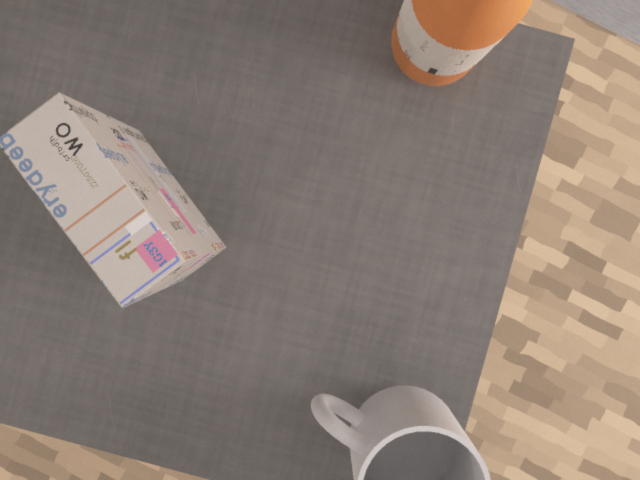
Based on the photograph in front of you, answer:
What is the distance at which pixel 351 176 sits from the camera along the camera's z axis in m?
0.538

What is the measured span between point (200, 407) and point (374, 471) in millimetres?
127

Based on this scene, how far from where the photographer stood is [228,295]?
540 millimetres

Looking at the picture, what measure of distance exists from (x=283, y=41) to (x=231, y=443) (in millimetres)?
276

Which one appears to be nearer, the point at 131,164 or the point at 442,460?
the point at 131,164

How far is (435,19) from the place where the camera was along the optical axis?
0.394 metres

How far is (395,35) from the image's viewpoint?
50.7cm

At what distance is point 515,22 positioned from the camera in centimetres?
39.4

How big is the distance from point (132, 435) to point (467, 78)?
0.334 metres

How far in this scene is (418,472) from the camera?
1.770 ft

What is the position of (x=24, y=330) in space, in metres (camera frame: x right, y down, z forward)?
(-0.202, 0.062, 0.541)

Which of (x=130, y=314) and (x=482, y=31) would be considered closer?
(x=482, y=31)

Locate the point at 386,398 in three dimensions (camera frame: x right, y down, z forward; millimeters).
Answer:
(43, 103, 516)

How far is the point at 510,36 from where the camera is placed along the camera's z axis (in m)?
0.535

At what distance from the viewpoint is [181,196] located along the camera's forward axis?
50.7 cm

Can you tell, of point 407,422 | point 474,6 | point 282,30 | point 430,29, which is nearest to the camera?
point 474,6

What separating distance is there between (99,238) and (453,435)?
21.8 cm

